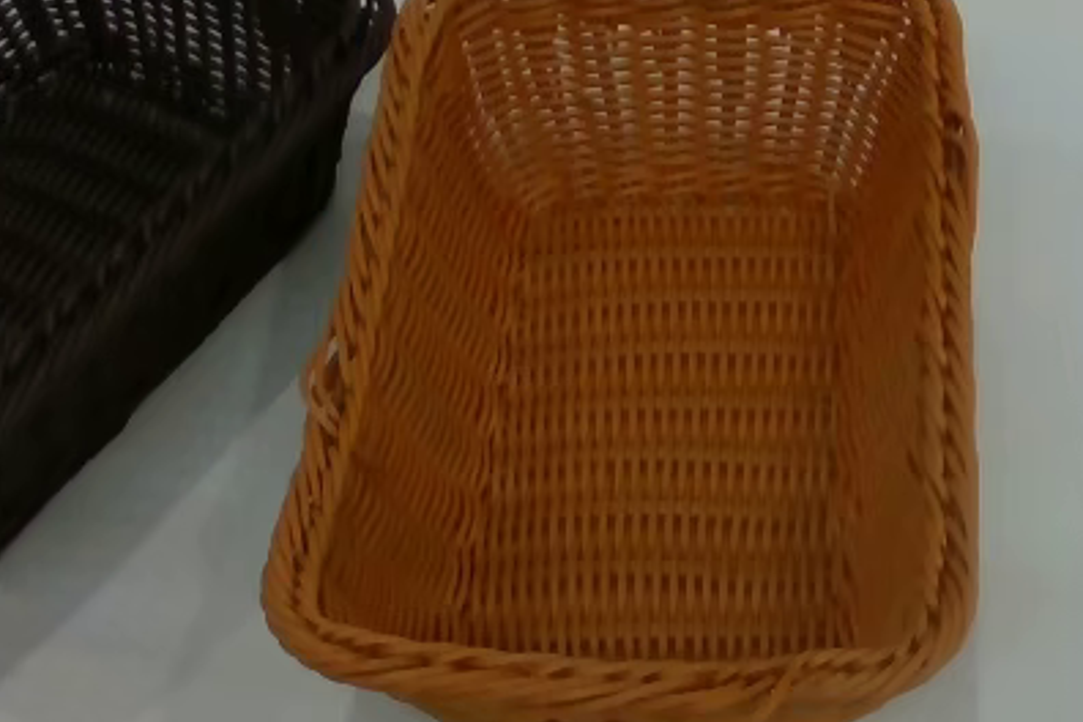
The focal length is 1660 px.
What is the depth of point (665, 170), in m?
0.629
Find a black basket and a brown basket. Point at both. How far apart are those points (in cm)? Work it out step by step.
Black basket: at (53, 217), depth ≈ 64.2 cm
Brown basket: at (652, 354), depth ≈ 59.0 cm
Difference across the image ≈ 23.7 cm
Depth difference = 64.2 − 59.0 = 5.2 cm
Total distance = √(difference across the image² + depth difference²) = √(23.7² + 5.2²) = 24.3 cm
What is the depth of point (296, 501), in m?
0.459
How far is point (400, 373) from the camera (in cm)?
51.7
